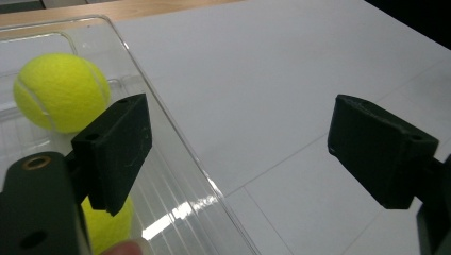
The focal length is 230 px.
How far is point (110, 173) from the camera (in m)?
0.07
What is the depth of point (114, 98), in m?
0.25
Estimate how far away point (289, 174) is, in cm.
23.0
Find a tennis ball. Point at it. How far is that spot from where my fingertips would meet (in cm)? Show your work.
Where the fingertips would meet: pixel (235, 117), depth ≈ 10.8 cm
Tennis ball: pixel (62, 87), depth ≈ 16.9 cm
Forward = object depth − fingertip depth = 16.9 − 10.8 = 6.1 cm
Right of the fingertips ≈ -12.5 cm
Down from the fingertips ≈ -2.5 cm
Straight-line distance = √(forward² + right² + down²) = √(6.1² + (-12.5)² + (-2.5)²) = 14.1 cm
